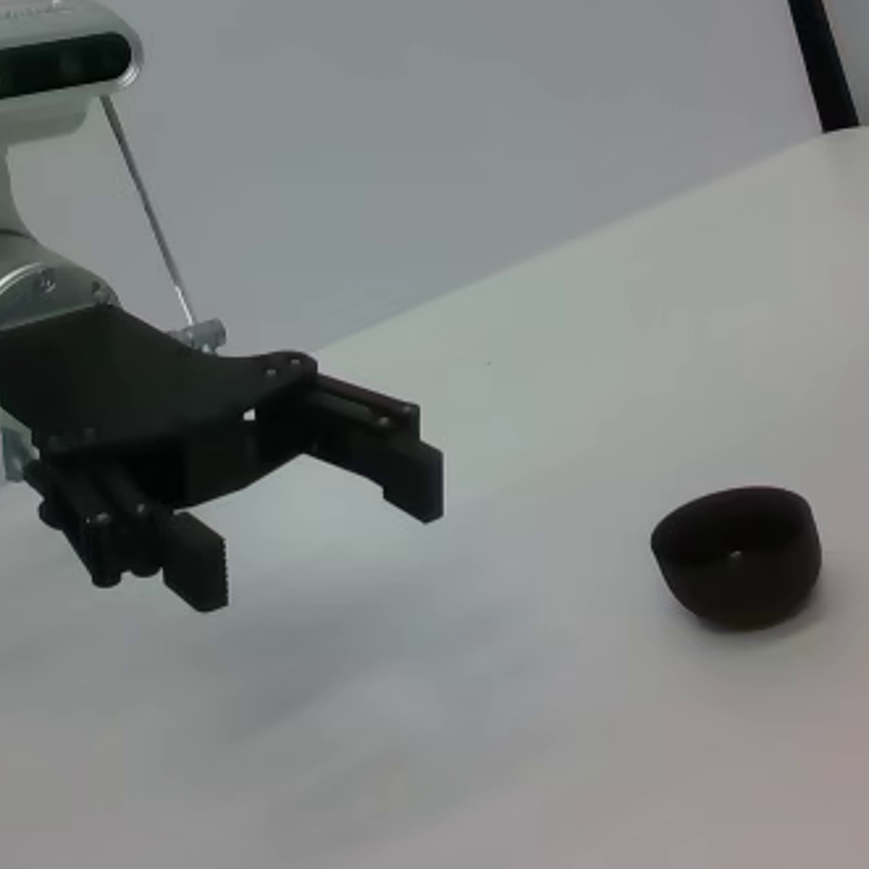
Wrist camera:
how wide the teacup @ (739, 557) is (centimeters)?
Approx. 5.0 cm.
